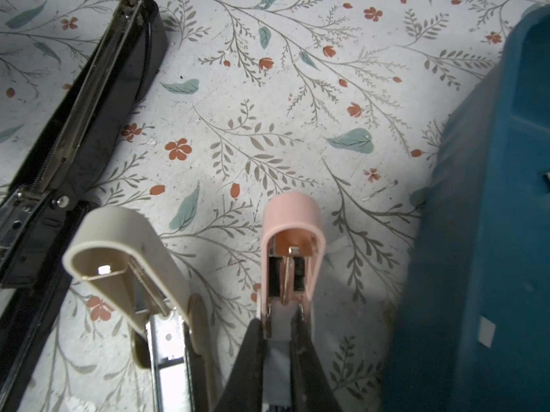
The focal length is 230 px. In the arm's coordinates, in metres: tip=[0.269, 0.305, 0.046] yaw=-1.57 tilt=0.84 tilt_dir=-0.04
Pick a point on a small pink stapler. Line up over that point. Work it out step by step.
Small pink stapler: pixel (277, 381)
Spot straight below the gripper: (275, 332)
Offset right in the image ≈ 0.001 m
Offset up in the image ≈ -0.014 m
Image right, in the arm's axes = (cos(yaw), sin(yaw)) = (cos(-1.57), sin(-1.57)) = (0.001, -1.000)
Image up, in the arm's axes = (-sin(yaw), cos(yaw)) = (1.000, 0.001)
Move = offset right * image right + offset up * image up = 0.001 * (0.001, -1.000) + (-0.014) * (1.000, 0.001) = (-0.014, -0.001) m
New position = tip + move = (0.269, 0.305) + (-0.014, -0.001) = (0.255, 0.304) m
Distance to move = sqrt((-0.014)^2 + (-0.001)^2) = 0.014 m
Lined up before moving (within 0.02 m)? 0.014 < 0.02, so yes
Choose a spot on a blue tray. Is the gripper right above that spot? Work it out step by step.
Blue tray: pixel (516, 262)
Spot straight below the gripper: (275, 332)
Offset right in the image ≈ 0.147 m
Offset up in the image ≈ 0.030 m
Image right, in the arm's axes = (cos(yaw), sin(yaw)) = (cos(-1.57), sin(-1.57)) = (0.001, -1.000)
Image up, in the arm's axes = (-sin(yaw), cos(yaw)) = (1.000, 0.001)
Move = offset right * image right + offset up * image up = 0.147 * (0.001, -1.000) + 0.030 * (1.000, 0.001) = (0.030, -0.147) m
New position = tip + move = (0.269, 0.305) + (0.030, -0.147) = (0.299, 0.158) m
Distance to move = sqrt(0.030^2 + (-0.147)^2) = 0.150 m
Lined up (within 0.02 m)? 0.150 >= 0.02, so no
